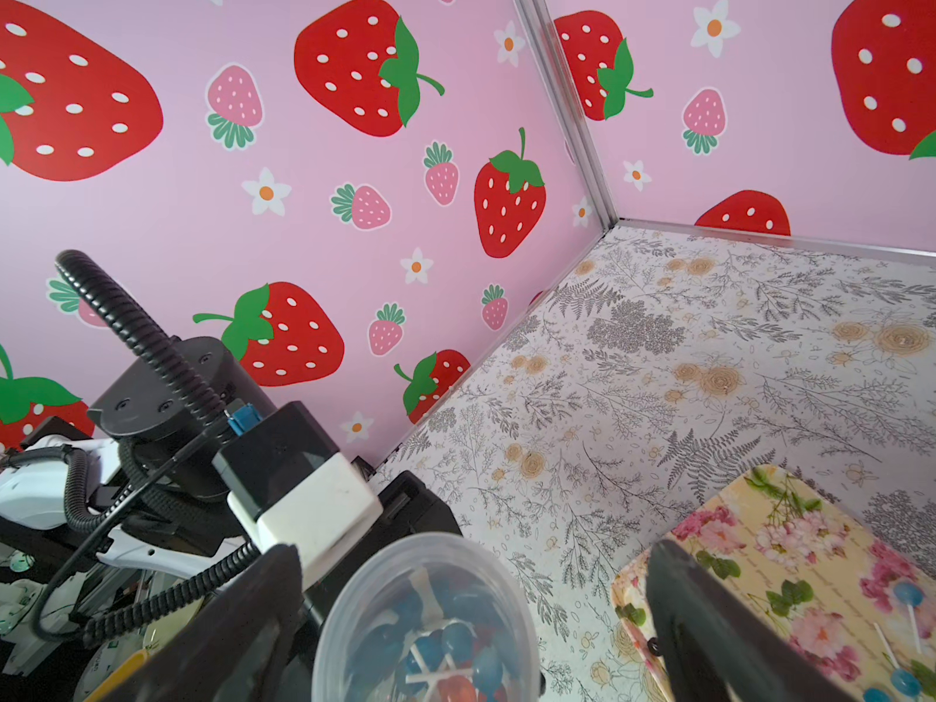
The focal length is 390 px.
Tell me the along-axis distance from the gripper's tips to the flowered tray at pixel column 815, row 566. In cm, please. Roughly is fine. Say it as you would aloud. Seventeen centimetres.
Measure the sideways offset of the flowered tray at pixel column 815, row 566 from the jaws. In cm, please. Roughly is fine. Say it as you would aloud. Right: thirty centimetres.
